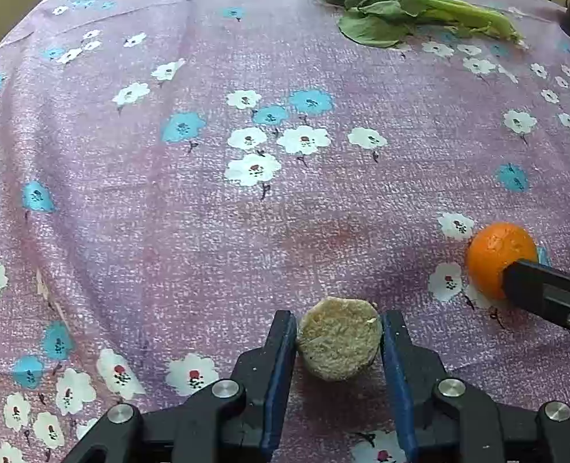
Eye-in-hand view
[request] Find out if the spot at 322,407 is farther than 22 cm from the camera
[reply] No.
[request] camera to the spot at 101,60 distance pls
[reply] 24.5 cm.
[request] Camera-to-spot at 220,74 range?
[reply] 22.2 cm.
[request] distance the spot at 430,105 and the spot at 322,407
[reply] 18.8 cm.
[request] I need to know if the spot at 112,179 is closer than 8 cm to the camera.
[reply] No.
